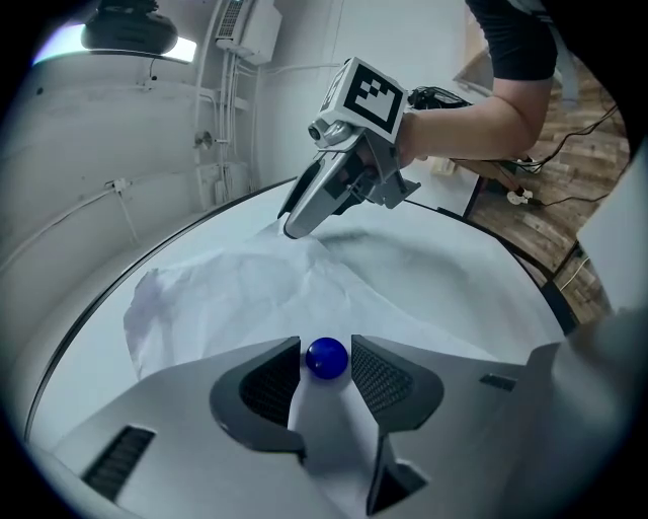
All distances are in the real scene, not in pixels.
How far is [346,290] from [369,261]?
65mm

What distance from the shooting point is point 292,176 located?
6.387 ft

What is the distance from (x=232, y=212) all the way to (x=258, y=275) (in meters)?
0.176

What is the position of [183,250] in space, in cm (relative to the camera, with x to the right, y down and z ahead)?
(-18.4, -1.1, 15.9)

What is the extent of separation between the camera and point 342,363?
101 millimetres

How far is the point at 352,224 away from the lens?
0.912ft

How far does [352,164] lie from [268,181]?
92.84 inches

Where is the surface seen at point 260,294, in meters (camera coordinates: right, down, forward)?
(-0.061, 0.034, 0.140)

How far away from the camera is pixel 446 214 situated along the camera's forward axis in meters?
0.469

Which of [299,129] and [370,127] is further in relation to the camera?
[299,129]

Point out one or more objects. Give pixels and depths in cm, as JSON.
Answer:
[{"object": "blue magnet", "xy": [326, 357], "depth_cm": 10.1}]

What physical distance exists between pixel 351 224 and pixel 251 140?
2.352 meters

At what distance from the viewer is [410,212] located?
395mm

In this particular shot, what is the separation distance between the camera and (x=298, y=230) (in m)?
0.173

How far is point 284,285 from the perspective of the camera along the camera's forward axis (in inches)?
5.94

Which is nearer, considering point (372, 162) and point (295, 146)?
point (372, 162)

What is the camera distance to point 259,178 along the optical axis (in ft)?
6.744

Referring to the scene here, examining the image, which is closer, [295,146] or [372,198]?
[372,198]
